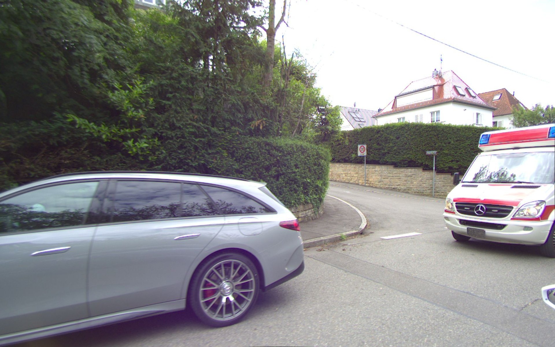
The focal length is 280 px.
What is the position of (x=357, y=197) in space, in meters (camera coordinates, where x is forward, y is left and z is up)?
(14.93, -4.07, -1.11)

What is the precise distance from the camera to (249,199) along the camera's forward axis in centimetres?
321

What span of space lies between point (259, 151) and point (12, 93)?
17.6 feet

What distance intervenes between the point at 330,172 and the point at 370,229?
674 inches

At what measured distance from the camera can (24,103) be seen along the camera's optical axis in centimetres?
745

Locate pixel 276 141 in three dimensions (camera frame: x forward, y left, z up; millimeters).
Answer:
(7357, 74, 854)

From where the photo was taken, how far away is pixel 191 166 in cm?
639

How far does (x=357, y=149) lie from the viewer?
71.7ft

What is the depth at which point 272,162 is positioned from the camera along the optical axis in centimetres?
759

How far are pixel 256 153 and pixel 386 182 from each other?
1617cm

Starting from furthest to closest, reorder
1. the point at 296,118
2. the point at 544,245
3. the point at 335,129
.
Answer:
the point at 335,129 > the point at 296,118 > the point at 544,245

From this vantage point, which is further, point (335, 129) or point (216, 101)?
point (335, 129)

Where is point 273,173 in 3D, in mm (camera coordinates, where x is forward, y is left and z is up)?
(7675, 153, 52)

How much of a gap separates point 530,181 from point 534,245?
161 centimetres

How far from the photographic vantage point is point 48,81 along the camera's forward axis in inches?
208

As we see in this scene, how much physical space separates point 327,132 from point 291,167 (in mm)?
3255

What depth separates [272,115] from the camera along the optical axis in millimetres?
8100

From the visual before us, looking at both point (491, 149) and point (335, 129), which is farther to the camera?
point (335, 129)

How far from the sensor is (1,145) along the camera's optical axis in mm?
5005

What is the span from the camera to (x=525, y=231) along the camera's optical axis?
5408 mm

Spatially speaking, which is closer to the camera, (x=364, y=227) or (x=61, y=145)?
(x=61, y=145)

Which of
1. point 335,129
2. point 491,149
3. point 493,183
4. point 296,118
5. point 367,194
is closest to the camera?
point 493,183

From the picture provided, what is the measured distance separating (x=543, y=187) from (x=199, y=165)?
7081mm
